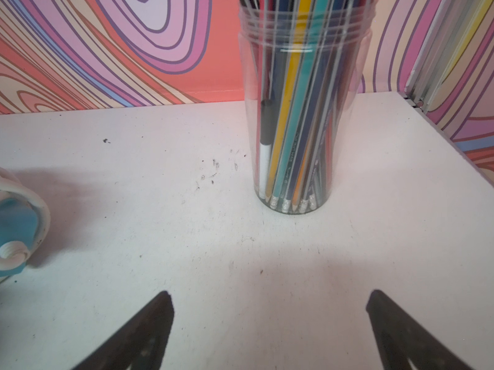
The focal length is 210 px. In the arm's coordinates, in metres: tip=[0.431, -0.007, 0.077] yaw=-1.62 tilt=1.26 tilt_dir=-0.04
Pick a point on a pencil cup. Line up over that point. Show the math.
Pencil cup: at (304, 47)
Going straight down, the gripper lands at: (271, 337)
Gap right in the picture ≈ 0.018 m
Gap up in the picture ≈ 0.098 m
Picture right, in the arm's axes = (cos(yaw), sin(yaw)) = (cos(-1.62), sin(-1.62)) = (-0.049, -0.999)
Picture up, in the arm's axes = (-sin(yaw), cos(yaw)) = (0.999, -0.049)
Move = gap right × picture right + gap up × picture up = 0.018 × (-0.049, -0.999) + 0.098 × (0.999, -0.049) = (0.097, -0.023) m
Goal = tip + move = (0.431, -0.007) + (0.097, -0.023) = (0.528, -0.030) m
Length of the move = √(0.097² + (-0.023)²) = 0.100 m
Already lined up (within 0.02 m)? 0.100 ≥ 0.02, so no
